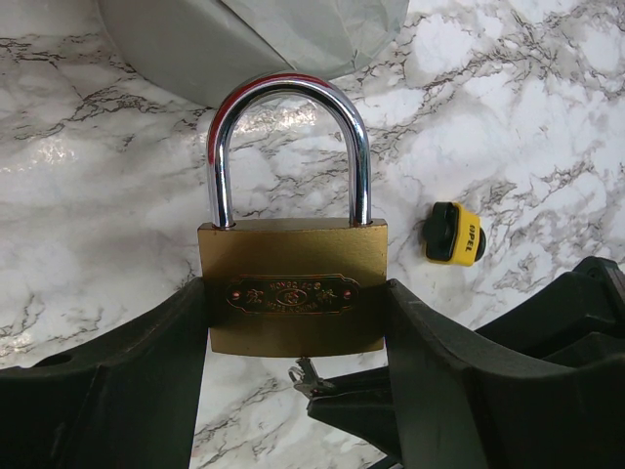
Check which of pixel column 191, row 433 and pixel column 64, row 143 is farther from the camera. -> pixel column 64, row 143
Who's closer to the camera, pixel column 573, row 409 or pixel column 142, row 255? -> pixel column 573, row 409
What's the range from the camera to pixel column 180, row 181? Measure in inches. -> 8.6
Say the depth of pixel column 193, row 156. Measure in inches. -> 8.7
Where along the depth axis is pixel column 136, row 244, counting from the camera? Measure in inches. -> 8.3
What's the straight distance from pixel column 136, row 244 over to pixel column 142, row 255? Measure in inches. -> 0.3
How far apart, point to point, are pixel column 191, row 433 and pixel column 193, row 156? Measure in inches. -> 6.0
